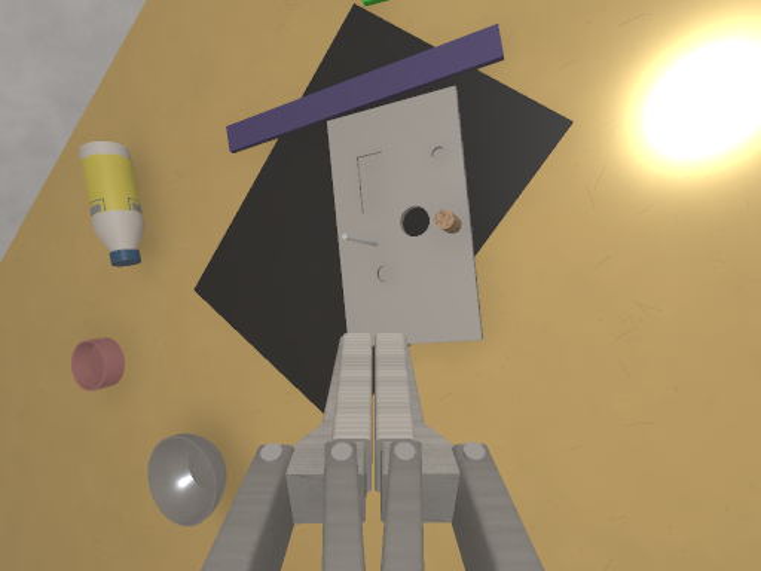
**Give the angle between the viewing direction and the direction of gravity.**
About 21 degrees

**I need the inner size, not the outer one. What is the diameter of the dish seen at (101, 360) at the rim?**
About 5.9 cm

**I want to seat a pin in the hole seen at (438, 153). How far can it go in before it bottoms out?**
About 0.5 cm

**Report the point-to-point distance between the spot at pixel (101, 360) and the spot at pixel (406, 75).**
About 50.1 cm

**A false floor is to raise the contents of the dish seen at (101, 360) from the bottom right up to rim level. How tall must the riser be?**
About 2.1 cm

